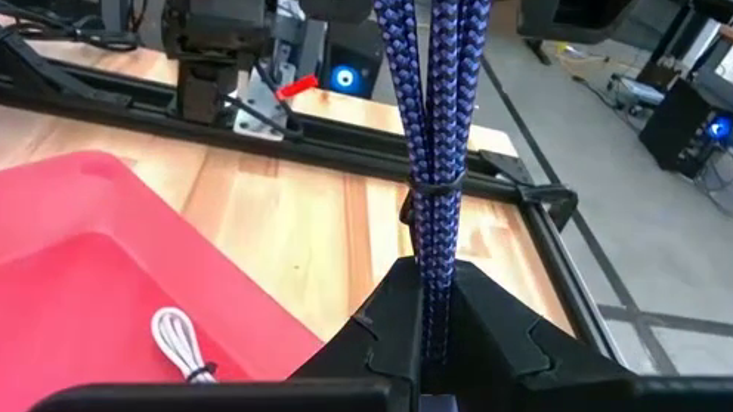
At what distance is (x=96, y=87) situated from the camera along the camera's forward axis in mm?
501

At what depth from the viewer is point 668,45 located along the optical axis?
343.3 cm

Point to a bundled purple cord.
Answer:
(433,73)

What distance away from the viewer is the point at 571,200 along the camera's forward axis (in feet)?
1.806

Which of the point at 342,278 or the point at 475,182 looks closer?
the point at 342,278

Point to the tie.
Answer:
[432, 204]

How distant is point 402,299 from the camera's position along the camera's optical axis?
3.28 inches

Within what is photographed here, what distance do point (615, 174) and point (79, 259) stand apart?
277.5 centimetres

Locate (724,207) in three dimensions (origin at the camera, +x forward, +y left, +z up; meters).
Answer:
(2.658, -2.078, -0.009)

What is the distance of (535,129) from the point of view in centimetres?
282.6

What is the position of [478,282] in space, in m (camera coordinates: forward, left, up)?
(0.092, -0.022, -0.015)

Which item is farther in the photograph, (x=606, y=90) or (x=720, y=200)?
(x=606, y=90)

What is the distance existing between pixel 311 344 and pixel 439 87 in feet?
0.715

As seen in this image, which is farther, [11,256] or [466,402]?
[11,256]

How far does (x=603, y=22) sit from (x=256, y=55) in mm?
379

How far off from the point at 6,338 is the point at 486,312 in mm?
323

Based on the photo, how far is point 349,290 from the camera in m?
0.392

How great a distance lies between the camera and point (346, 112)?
602 mm

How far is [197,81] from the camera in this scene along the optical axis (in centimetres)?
46.3
